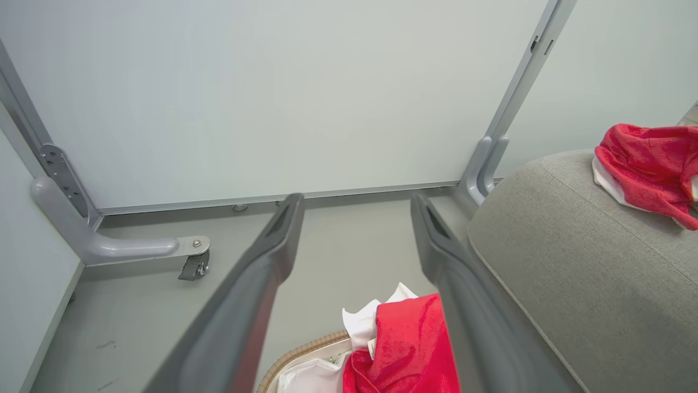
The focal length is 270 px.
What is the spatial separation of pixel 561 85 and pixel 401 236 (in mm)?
614

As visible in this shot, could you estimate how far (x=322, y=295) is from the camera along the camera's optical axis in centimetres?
56.7

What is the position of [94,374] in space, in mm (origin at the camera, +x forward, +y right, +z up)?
(396, -414, -303)

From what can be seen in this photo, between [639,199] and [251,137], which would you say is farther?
[251,137]

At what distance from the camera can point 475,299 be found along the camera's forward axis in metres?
0.066

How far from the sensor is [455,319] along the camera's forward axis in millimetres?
69

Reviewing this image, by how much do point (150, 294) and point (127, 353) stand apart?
0.110 m

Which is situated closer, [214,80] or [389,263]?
[214,80]

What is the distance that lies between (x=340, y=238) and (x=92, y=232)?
1.638 ft

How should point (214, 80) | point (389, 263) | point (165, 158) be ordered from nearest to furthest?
point (214, 80)
point (165, 158)
point (389, 263)

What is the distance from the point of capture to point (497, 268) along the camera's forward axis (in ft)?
1.709

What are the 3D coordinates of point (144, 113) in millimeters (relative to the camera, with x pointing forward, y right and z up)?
(460, -367, 131)

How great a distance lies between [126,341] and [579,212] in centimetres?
78.1

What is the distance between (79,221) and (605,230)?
32.29 inches

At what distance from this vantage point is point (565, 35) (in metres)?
0.623

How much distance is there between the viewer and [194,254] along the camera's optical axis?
0.519 metres

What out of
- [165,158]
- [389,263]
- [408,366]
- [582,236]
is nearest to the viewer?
[408,366]

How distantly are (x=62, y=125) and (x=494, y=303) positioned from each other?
2.150 ft

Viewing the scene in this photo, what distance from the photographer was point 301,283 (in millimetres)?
580

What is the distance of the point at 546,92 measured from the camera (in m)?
0.723

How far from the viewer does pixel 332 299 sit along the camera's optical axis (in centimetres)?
56.3

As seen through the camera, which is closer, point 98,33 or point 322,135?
point 98,33

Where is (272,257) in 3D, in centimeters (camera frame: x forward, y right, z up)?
(7.6, -2.2, -2.0)
